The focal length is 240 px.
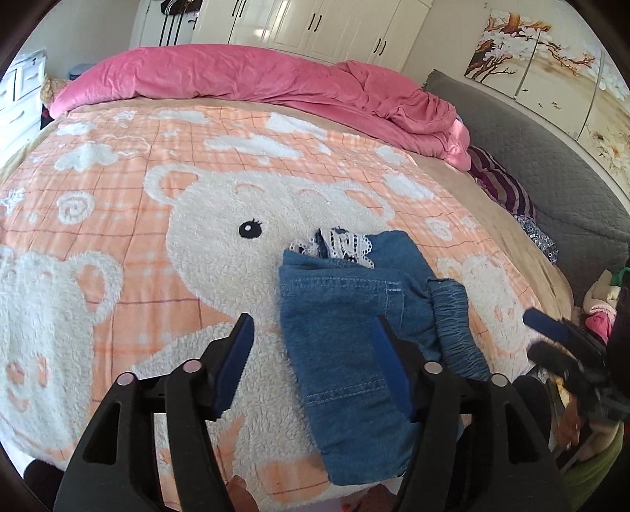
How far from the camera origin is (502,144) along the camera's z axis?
1.066 m

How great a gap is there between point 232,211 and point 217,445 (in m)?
0.236

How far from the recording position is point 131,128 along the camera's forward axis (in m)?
0.331

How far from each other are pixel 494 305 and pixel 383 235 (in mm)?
230

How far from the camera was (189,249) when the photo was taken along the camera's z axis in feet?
0.685

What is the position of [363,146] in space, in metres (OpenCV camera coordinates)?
(0.133, -0.299, 0.579)

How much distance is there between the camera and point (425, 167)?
0.720 meters

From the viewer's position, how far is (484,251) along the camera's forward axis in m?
0.421

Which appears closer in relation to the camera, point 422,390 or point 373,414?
point 422,390

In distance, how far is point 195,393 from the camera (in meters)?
0.061

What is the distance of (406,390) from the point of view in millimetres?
67

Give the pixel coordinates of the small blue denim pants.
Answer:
(347, 354)

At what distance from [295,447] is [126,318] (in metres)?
0.158

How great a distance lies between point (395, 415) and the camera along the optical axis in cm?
12.4

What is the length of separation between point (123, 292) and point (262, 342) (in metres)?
0.124

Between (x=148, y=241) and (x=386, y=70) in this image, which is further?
(x=386, y=70)

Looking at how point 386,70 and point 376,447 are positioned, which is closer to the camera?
point 376,447

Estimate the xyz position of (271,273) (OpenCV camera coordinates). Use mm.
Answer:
(-38, 13, 223)
